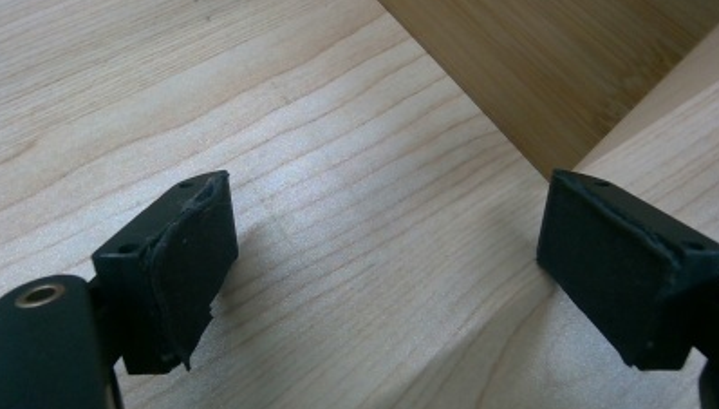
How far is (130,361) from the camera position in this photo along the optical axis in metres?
0.06

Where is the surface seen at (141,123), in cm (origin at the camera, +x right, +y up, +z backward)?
(-6.5, 2.4, -11.6)

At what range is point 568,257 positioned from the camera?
0.08 metres

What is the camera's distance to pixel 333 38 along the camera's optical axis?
13.1 cm

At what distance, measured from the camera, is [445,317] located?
0.09 m

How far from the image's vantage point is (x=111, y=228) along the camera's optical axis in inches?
4.04

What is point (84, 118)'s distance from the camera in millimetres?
117

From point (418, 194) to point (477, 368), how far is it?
4.5 cm

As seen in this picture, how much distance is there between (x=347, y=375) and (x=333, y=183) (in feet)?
0.16

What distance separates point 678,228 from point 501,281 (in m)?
0.04

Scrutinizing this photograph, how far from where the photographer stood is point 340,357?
90 millimetres

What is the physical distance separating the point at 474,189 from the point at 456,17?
0.05 m

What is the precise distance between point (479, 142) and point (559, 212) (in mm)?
39

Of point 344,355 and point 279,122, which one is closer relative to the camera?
point 344,355

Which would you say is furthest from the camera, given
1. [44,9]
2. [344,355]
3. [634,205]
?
[44,9]

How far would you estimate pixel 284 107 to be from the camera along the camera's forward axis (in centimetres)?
11.9

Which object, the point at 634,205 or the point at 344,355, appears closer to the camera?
the point at 634,205

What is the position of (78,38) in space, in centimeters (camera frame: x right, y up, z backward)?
(-9.4, 5.5, -13.0)

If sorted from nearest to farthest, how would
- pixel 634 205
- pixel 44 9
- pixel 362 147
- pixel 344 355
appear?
pixel 634 205 → pixel 344 355 → pixel 362 147 → pixel 44 9

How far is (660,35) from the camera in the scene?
66mm

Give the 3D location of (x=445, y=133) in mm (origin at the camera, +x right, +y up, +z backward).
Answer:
(25, 21, -115)

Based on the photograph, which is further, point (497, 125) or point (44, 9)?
point (44, 9)

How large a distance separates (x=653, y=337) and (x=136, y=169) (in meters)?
0.12
